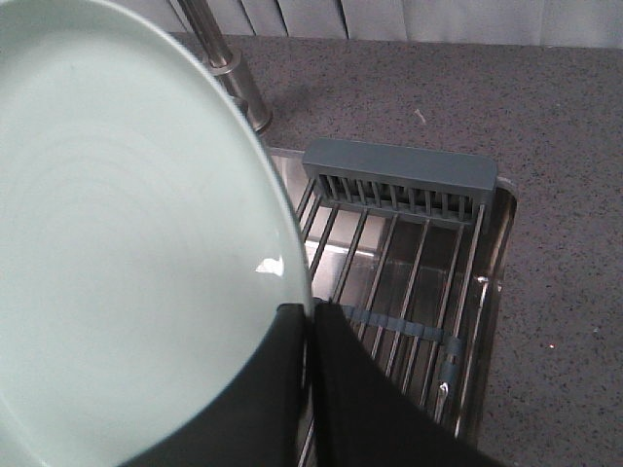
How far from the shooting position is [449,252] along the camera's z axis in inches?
17.70

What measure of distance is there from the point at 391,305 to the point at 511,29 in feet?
1.04

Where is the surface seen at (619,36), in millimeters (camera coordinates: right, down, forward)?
(305, -180, 478)

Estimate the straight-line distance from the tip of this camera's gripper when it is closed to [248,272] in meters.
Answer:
0.04

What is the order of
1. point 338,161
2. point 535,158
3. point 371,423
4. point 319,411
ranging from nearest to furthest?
point 371,423 → point 319,411 → point 535,158 → point 338,161

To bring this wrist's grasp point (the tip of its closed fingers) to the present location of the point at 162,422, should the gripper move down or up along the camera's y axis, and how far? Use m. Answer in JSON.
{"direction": "down", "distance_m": 0.041}

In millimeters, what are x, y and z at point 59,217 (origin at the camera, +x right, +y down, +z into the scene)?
(-93, 0, 181)

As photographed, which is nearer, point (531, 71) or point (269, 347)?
point (269, 347)

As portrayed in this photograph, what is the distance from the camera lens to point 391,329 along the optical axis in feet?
1.40

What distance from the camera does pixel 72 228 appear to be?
18.0cm

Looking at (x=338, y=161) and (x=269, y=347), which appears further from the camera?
(x=338, y=161)

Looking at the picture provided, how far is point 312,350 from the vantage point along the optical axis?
104 millimetres

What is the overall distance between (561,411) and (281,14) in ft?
1.68

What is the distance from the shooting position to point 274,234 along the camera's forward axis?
152 millimetres

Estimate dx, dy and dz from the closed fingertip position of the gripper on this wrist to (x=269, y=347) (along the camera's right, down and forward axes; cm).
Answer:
(-0.8, -0.5, -2.8)

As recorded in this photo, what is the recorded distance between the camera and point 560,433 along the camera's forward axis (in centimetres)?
32.5

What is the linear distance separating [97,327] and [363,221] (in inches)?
13.85

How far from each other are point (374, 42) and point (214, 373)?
20.04 inches

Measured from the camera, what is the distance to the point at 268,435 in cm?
6.5

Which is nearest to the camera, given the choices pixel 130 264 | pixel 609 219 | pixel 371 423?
pixel 371 423

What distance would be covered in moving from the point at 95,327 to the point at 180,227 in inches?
2.11

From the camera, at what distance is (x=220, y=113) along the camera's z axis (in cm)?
15.3

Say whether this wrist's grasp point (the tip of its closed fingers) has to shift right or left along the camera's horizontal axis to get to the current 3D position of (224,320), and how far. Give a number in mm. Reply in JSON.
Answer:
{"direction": "left", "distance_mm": 29}

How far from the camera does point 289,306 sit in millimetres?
113

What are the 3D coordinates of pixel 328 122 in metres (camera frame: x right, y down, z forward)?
(0.020, -0.107, 0.534)

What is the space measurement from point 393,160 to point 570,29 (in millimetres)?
226

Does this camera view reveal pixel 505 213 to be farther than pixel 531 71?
No
